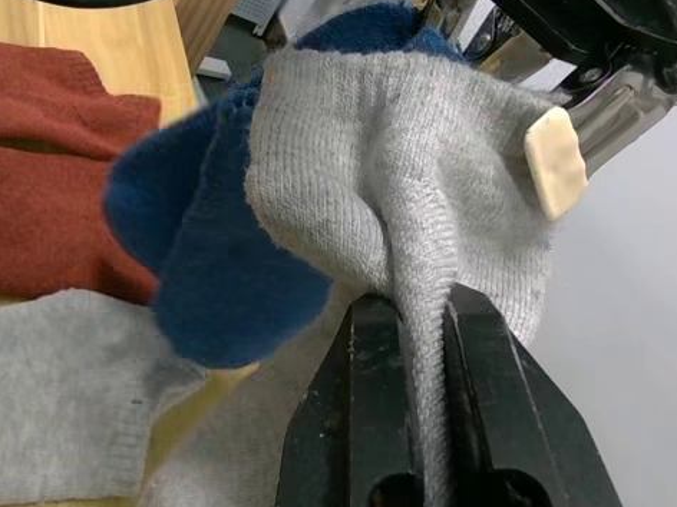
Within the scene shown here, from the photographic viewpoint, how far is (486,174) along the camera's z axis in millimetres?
105

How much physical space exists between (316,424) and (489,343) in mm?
25

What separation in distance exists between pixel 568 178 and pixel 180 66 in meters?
0.36

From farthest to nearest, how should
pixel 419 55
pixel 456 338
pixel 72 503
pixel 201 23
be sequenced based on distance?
pixel 201 23, pixel 72 503, pixel 419 55, pixel 456 338

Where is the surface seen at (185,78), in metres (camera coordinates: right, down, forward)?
(-0.111, -0.128, 0.410)

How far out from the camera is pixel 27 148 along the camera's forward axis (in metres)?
0.30

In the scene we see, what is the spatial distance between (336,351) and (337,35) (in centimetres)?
8.1

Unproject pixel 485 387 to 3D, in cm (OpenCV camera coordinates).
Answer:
(1.8, 1.6, 6.7)

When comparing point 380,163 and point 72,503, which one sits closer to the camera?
point 380,163

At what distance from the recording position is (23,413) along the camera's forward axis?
22.3 centimetres

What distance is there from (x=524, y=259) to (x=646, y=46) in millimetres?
49

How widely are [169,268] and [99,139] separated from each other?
0.513 ft

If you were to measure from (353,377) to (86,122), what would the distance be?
30.2cm

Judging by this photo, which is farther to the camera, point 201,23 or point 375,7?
point 201,23

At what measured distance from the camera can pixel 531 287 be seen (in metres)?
0.11

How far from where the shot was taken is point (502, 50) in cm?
13.3

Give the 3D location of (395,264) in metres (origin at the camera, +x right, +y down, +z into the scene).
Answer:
(0.009, 0.002, 0.091)

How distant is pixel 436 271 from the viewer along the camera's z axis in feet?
0.30

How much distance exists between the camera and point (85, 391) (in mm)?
241

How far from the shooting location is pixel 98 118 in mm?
325

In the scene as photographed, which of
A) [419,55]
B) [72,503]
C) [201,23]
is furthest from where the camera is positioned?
[201,23]

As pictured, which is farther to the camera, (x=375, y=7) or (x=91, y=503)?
(x=91, y=503)

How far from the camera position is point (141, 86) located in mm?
378
